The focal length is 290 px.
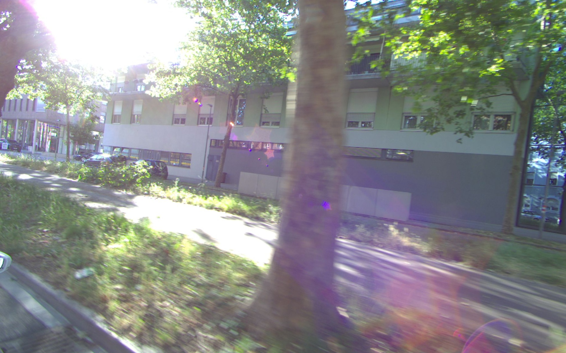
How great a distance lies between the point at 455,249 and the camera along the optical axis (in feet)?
19.5

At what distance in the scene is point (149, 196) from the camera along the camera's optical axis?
10.1 metres

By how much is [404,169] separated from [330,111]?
18.0m

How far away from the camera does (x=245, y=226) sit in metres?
6.70

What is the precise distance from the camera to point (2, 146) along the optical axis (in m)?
45.0

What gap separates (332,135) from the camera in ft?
7.13

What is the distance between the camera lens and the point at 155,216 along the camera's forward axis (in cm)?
665

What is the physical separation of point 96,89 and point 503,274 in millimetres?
35037

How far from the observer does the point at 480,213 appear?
648 inches

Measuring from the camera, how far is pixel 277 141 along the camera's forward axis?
929 inches

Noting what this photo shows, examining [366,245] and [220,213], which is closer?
[366,245]

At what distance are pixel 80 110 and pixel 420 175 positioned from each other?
3172 cm

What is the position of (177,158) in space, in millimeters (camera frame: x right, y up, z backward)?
(-10850, 2498, -29664)

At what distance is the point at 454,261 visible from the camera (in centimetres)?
560

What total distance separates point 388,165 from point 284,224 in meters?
13.7

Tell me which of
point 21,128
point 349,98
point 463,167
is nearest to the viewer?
point 349,98

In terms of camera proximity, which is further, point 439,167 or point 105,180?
point 439,167

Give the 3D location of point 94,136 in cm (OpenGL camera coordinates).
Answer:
(-3140, 763, -4804)

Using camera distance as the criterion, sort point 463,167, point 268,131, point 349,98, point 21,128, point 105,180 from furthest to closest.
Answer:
1. point 21,128
2. point 268,131
3. point 463,167
4. point 105,180
5. point 349,98

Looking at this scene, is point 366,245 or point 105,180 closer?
point 366,245

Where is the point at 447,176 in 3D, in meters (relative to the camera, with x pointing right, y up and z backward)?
(9.76, 0.46, -17.35)

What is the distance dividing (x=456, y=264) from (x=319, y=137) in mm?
4777

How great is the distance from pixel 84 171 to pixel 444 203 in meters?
19.2
